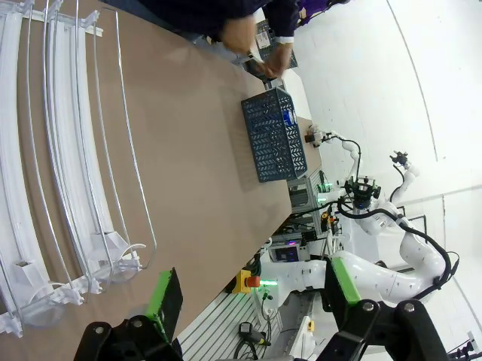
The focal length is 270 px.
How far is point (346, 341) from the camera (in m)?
0.080
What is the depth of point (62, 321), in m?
0.239
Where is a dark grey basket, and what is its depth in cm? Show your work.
Position in the image: (276, 146)
Opposite edges: (264, 92), (284, 179)
Span in the image = √((284 − 264)² + (179 − 92)²) = 89 px
True span ≈ 27.0 cm
Distance = focal length × true span ÷ span in the image = 270 × 27.0 ÷ 89 = 81.9 cm
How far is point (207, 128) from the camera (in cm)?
63.1
